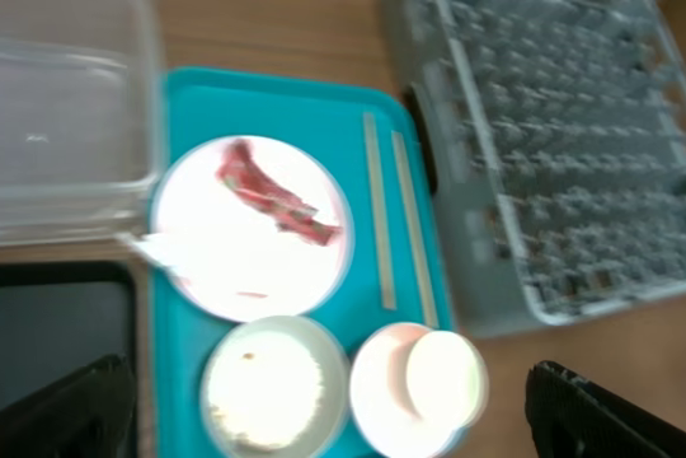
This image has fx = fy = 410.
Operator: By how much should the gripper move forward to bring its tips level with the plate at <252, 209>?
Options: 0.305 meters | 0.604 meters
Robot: 0.305 meters
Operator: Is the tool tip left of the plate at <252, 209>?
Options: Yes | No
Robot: No
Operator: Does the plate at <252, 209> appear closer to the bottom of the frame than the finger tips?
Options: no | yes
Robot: no
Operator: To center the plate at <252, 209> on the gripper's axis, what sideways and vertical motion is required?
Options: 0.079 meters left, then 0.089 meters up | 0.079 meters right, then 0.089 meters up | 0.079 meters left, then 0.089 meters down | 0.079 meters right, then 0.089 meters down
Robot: 0.079 meters left, then 0.089 meters down
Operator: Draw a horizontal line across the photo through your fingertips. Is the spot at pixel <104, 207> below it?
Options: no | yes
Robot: no
